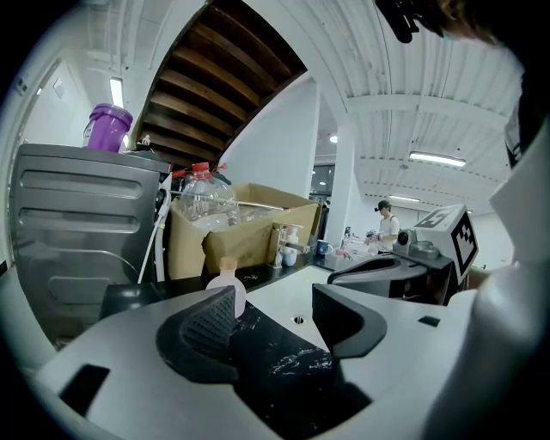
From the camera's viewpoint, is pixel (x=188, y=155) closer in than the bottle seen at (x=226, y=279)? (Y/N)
N
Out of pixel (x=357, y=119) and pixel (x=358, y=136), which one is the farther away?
Pixel (x=358, y=136)
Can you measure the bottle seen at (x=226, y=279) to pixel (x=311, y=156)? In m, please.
1.24 m
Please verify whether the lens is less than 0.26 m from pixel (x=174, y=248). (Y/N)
N
